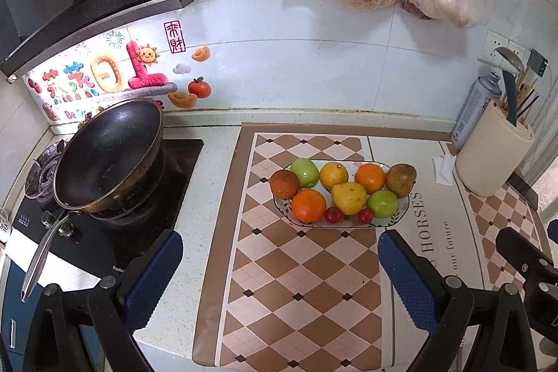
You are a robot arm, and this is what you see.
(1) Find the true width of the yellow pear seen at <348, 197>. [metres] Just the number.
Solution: 0.064
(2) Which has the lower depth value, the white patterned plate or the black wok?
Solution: white patterned plate
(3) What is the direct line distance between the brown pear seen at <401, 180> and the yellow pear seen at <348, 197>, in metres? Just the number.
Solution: 0.109
